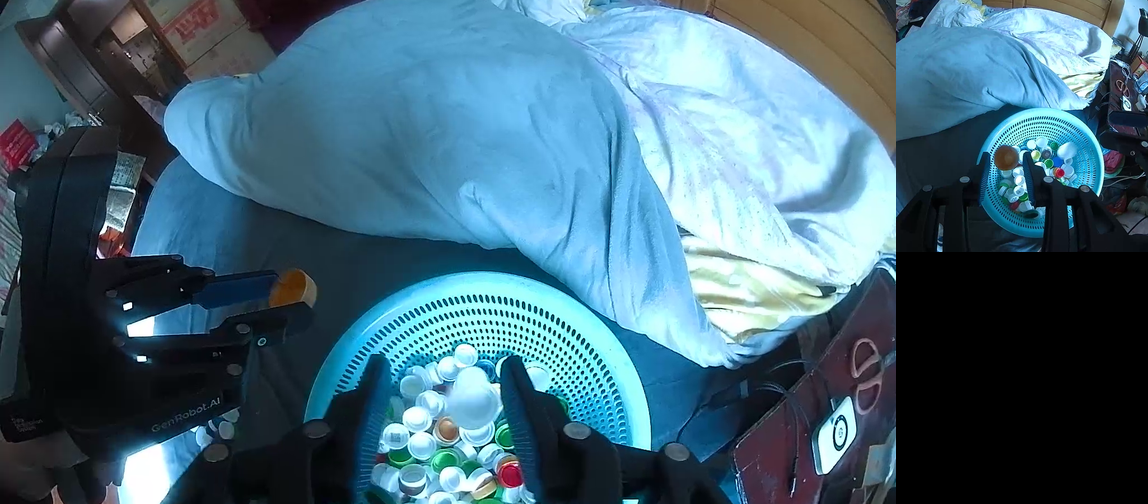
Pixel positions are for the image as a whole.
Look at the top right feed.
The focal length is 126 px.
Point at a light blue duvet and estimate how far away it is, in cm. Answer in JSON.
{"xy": [947, 78], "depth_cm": 41.3}
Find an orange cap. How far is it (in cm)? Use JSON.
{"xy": [1006, 158], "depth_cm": 11.3}
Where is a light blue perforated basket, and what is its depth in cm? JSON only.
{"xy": [1082, 129], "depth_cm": 31.0}
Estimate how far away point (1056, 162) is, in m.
0.361
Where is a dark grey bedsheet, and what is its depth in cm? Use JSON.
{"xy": [923, 149], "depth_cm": 41.2}
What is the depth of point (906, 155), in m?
0.400
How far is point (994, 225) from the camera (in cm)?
30.4
